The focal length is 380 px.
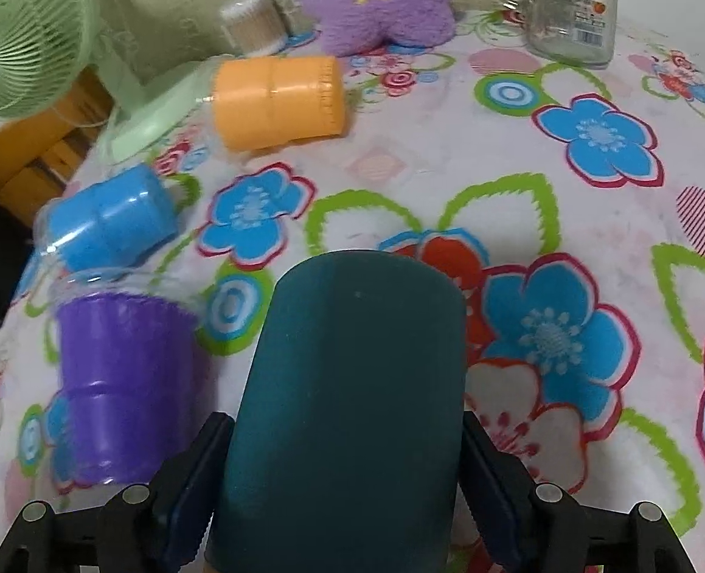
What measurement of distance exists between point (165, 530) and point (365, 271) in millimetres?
82

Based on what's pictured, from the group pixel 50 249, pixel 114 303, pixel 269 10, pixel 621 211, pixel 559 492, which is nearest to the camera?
pixel 559 492

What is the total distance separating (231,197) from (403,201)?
114 millimetres

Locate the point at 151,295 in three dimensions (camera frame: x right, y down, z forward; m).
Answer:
(-0.077, 0.002, 0.129)

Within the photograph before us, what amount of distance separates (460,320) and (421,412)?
3.5 centimetres

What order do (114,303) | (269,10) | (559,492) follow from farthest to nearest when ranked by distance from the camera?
(269,10) > (114,303) > (559,492)

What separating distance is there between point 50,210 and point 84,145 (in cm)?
48.1

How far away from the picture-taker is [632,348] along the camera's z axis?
0.121 meters

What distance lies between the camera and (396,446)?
7.8 cm

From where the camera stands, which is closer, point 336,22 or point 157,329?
point 157,329

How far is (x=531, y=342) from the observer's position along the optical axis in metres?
0.135

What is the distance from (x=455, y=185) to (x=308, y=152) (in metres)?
0.099

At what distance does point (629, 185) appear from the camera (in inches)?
6.19

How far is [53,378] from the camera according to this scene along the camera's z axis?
8.12 inches

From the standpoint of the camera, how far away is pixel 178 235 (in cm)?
22.9

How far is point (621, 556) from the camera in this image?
5.2 cm

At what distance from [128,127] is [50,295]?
0.197 m

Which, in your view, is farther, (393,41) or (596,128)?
(393,41)

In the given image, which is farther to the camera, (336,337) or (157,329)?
(157,329)

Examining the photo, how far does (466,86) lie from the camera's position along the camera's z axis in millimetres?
230

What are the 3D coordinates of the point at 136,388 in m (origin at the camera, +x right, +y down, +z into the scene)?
(-0.080, 0.036, 0.118)

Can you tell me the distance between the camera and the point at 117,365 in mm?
116

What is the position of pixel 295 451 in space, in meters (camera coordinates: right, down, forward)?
(-0.013, 0.037, 0.077)
